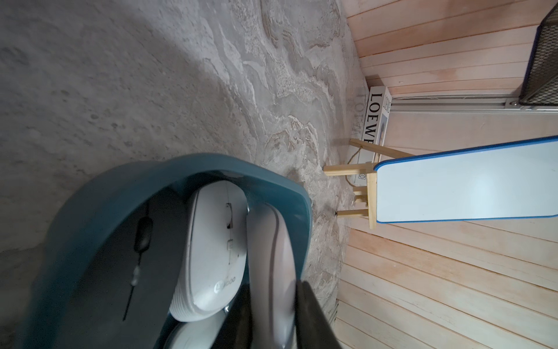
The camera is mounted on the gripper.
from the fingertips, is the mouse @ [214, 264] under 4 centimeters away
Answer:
no
